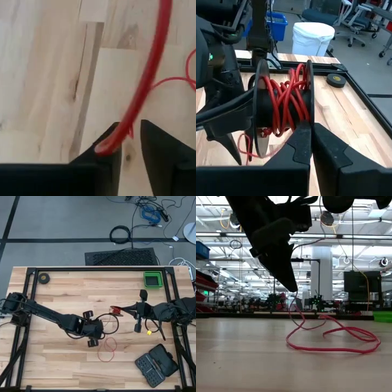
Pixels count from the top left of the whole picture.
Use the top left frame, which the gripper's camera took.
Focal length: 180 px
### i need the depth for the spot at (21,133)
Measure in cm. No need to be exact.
Close to 21 cm.

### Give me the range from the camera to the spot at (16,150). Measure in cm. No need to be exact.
Estimated at 21 cm.

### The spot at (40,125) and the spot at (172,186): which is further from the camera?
The spot at (40,125) lies farther out.

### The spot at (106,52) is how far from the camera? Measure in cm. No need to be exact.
Somewhere near 20 cm.

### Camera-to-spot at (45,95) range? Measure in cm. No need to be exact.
That's 21 cm.

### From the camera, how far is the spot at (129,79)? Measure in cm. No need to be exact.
I'd say 18 cm.

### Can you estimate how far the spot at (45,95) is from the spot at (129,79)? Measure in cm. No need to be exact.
Around 10 cm.

